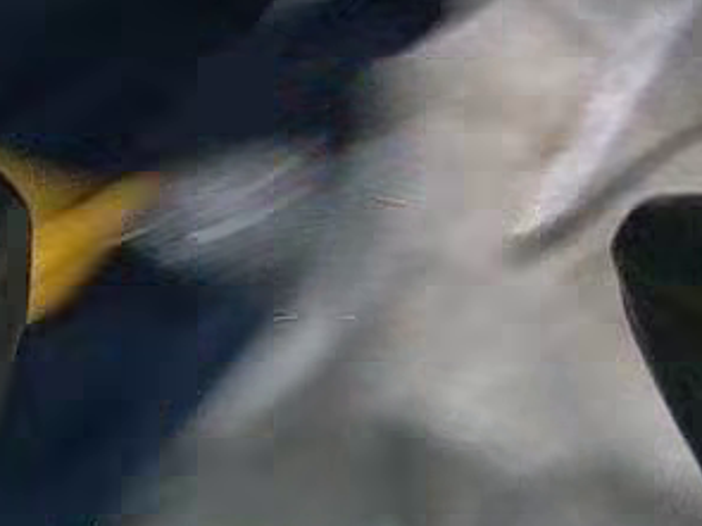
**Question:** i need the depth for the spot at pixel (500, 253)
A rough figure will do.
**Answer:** about 1015 millimetres

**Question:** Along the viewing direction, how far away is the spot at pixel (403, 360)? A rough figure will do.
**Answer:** about 947 millimetres

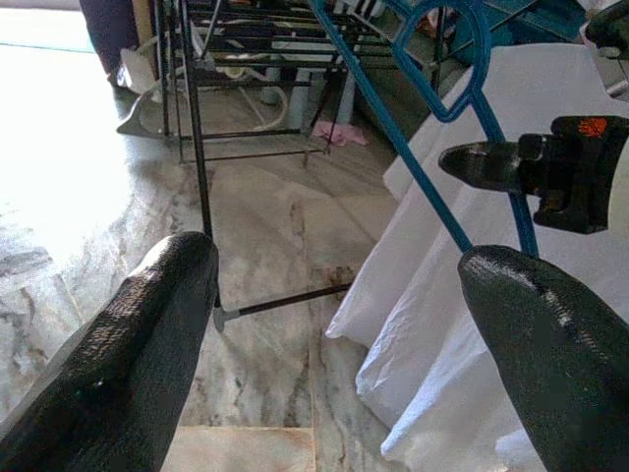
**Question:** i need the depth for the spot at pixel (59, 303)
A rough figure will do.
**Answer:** about 882 millimetres

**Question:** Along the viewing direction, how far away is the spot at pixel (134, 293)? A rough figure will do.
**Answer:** about 69 millimetres

